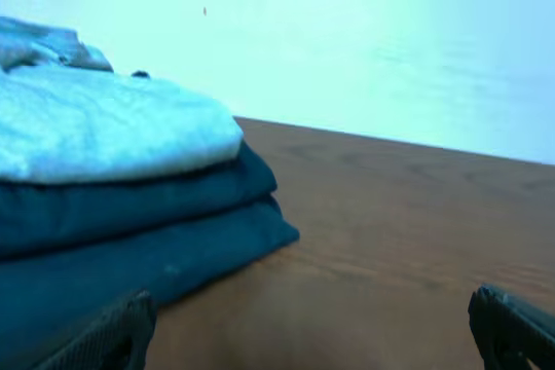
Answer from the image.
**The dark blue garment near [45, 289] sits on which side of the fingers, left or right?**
left

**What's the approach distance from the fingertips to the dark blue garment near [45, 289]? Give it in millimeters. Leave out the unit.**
70

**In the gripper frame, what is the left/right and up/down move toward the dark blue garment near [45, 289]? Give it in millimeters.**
151 to the left and 62 down

